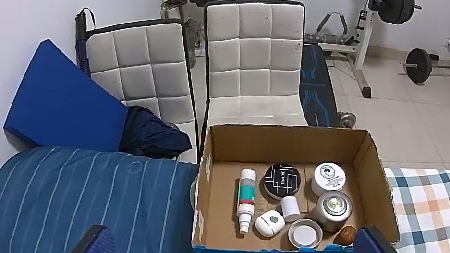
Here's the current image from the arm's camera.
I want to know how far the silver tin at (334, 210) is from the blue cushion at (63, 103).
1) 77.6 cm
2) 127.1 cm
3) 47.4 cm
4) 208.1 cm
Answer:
1)
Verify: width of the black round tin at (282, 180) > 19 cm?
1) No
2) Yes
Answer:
1)
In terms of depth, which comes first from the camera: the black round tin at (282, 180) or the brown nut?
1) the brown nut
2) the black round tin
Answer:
1)
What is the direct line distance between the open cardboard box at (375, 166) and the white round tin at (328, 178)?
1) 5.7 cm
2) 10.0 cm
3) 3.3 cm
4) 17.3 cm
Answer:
2)
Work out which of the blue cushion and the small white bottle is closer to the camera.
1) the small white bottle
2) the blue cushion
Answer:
1)
